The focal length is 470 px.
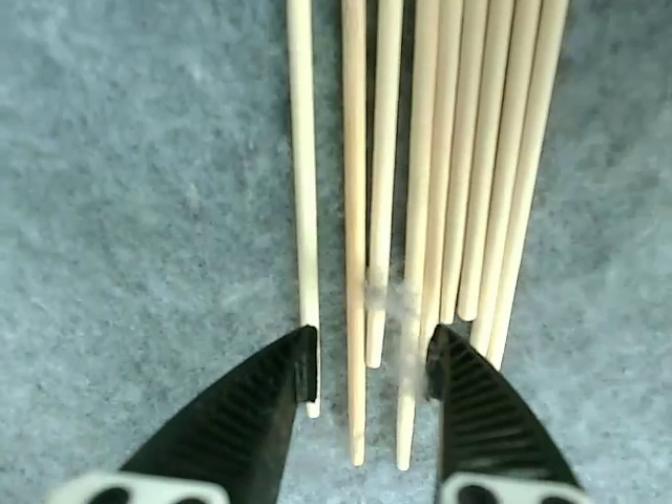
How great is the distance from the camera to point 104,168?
12.9cm

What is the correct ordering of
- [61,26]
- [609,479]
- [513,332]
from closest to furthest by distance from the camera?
[61,26], [513,332], [609,479]

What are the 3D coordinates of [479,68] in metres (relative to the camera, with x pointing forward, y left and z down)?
(0.120, -0.033, -0.046)

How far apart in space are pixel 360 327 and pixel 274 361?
0.04 m

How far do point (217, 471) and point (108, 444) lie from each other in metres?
0.11

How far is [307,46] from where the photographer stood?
0.385 feet

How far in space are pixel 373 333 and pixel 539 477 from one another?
7.4 cm

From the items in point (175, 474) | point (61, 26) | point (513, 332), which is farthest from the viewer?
point (513, 332)

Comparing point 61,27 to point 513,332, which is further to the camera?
point 513,332

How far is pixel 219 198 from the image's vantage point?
0.437 feet

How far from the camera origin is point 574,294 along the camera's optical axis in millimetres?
145

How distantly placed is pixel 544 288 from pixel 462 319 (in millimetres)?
26

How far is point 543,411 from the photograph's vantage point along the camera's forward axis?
16.1 cm

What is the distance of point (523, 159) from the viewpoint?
0.13 m

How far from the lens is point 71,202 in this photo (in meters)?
0.13

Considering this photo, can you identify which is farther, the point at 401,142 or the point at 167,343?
the point at 167,343

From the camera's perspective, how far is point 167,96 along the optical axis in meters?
0.12

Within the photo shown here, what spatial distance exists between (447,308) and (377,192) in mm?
42

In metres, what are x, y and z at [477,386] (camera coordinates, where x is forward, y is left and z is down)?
(0.102, -0.028, 0.029)

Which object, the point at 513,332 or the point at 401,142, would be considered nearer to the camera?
the point at 401,142

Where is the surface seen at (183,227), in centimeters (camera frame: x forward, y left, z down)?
(13.6, 4.7, -0.7)

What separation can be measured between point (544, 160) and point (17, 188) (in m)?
0.15

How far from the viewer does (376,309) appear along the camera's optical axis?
0.473 feet
